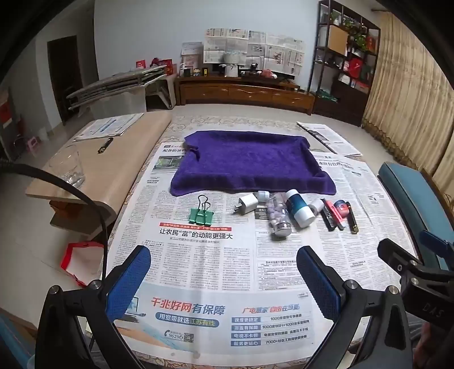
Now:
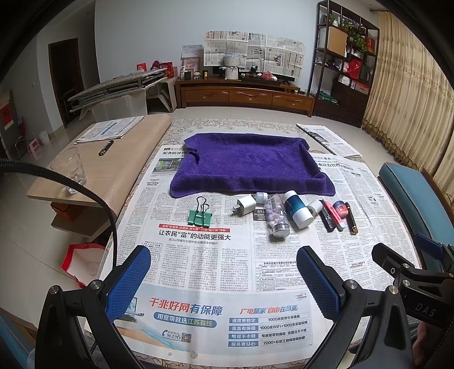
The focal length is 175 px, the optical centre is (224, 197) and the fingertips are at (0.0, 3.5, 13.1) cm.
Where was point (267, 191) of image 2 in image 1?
[269, 189]
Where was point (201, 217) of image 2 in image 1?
[202, 216]
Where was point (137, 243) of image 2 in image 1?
[137, 242]
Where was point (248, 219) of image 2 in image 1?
[249, 217]
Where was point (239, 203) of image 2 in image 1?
[240, 202]
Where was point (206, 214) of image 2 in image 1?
[207, 213]
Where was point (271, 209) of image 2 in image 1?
[273, 208]
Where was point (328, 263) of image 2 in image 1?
[329, 262]
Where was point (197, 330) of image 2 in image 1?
[200, 330]
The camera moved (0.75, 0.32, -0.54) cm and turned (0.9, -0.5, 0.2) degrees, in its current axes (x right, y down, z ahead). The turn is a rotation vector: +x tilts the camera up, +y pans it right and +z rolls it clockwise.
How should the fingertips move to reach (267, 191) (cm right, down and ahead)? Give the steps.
Same point in image 1: (269, 189)
Lens distortion: small
With the camera's turn undone = (269, 189) rotated by (-0.9, 0.5, -0.2) degrees = (271, 192)
Parallax in x = 271 - 267 = 4 px, too small to triangulate
Depth ≈ 37.5 cm
Right of the camera ≈ 9.4 cm
Down from the camera ≈ -1.3 cm
From the fingertips = (right, down, depth) - fingertips = (9.4, -1.3, 37.5) - (0.0, 3.5, 13.1) = (9.4, -4.8, 24.4) cm
Between the fingers? no
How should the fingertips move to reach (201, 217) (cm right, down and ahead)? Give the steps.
Same point in image 1: (202, 216)
Lens distortion: small
With the camera's turn undone = (202, 216) rotated by (-0.9, 0.5, -0.2) degrees = (204, 219)
Parallax in x = 204 - 201 = 3 px, too small to triangulate
Depth ≈ 32.1 cm
Right of the camera ≈ -4.3 cm
Down from the camera ≈ 3.8 cm
From the fingertips = (right, down, depth) - fingertips = (-4.3, 3.8, 32.1) - (0.0, 3.5, 13.1) = (-4.3, 0.3, 19.0) cm
Between the fingers? no
